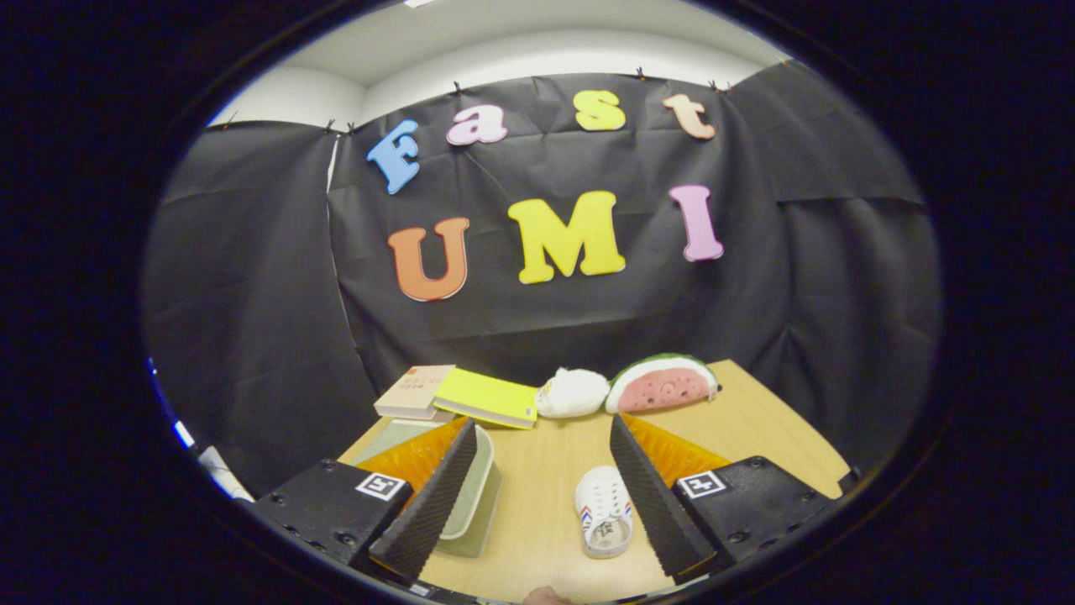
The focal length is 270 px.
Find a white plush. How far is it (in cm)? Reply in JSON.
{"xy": [573, 393], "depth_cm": 59.9}
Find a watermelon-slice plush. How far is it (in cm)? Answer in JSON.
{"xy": [666, 381], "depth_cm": 57.3}
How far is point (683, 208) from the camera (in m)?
0.730
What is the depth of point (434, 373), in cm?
65.8
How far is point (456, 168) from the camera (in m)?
0.748
